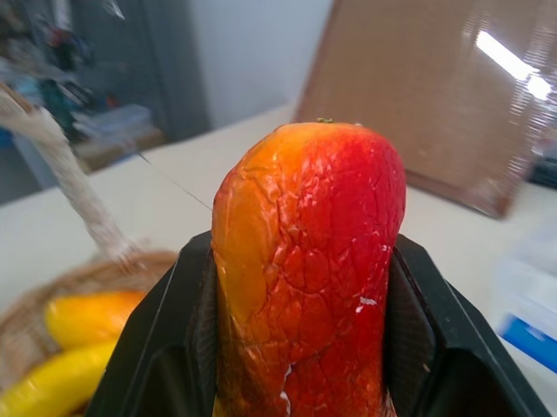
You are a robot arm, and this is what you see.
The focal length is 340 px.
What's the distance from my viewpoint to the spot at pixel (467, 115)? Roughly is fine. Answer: 48 cm
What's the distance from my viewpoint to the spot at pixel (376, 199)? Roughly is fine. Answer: 7 cm
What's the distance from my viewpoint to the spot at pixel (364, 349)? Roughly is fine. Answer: 7 cm
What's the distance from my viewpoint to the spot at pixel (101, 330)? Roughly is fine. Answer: 23 cm
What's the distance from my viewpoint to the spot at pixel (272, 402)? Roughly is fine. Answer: 7 cm
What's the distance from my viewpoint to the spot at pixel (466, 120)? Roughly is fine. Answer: 48 cm
